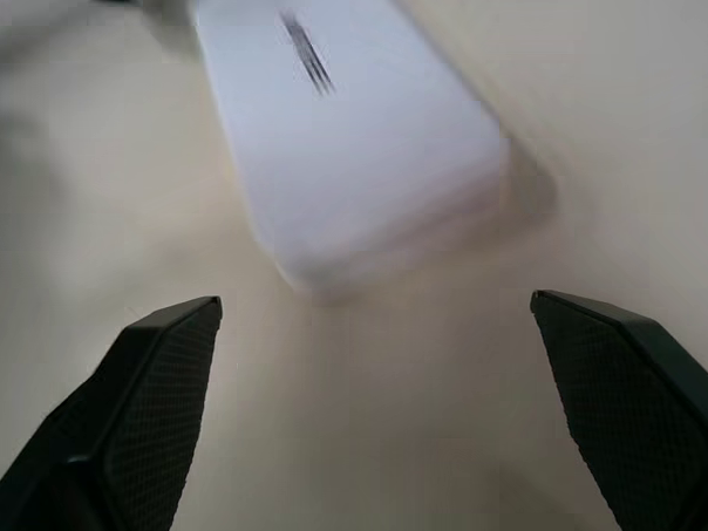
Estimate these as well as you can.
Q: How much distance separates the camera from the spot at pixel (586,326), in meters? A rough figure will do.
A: Around 0.08 meters
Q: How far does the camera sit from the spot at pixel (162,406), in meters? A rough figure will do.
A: Around 0.07 meters
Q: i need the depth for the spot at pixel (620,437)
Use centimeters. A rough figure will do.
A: Around 7 centimeters
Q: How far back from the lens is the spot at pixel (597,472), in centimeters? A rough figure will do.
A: Around 8 centimeters
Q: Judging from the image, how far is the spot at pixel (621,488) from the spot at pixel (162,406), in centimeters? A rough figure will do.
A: Around 7 centimeters
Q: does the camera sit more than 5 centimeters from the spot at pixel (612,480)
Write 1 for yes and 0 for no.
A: 1
